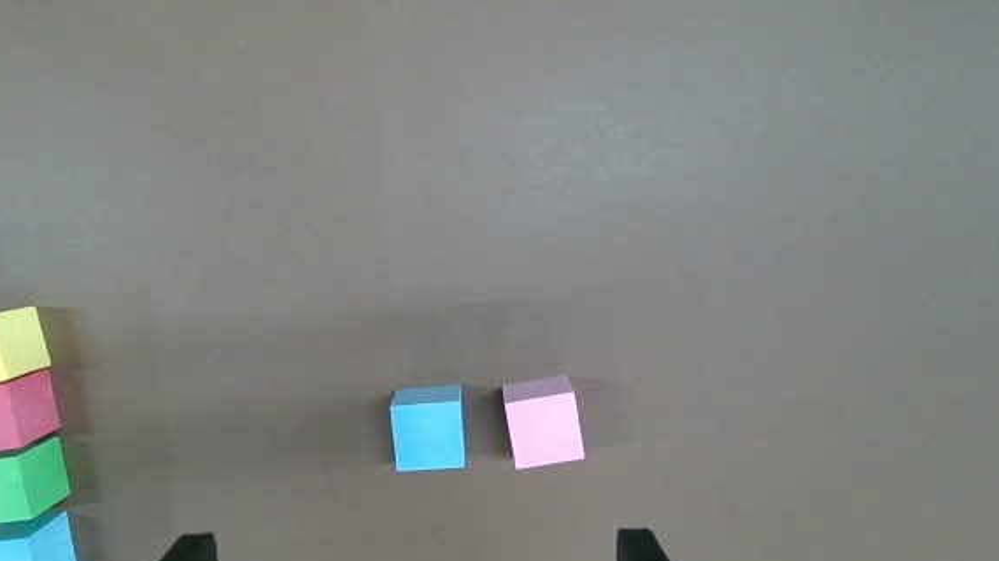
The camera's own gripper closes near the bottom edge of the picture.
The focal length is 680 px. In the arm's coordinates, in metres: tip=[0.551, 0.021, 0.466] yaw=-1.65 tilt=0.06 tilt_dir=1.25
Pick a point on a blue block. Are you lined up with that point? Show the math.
Blue block: at (426, 414)
Spot straight below the gripper: (477, 308)
Gap right in the picture ≈ -0.042 m
Gap up in the picture ≈ -0.086 m
Picture right, in the arm's axes = (cos(yaw), sin(yaw)) = (cos(-1.65), sin(-1.65)) = (-0.079, -0.997)
Picture up, in the arm's axes = (-sin(yaw), cos(yaw)) = (0.997, -0.079)
Move = gap right × picture right + gap up × picture up = -0.042 × (-0.079, -0.997) + (-0.086) × (0.997, -0.079) = (-0.082, 0.049) m
Target = tip + move = (0.551, 0.021) + (-0.082, 0.049) = (0.469, 0.070) m
Distance to move = √((-0.082)² + 0.049²) = 0.096 m
Lined up (within 0.02 m)? 0.096 ≥ 0.02, so no
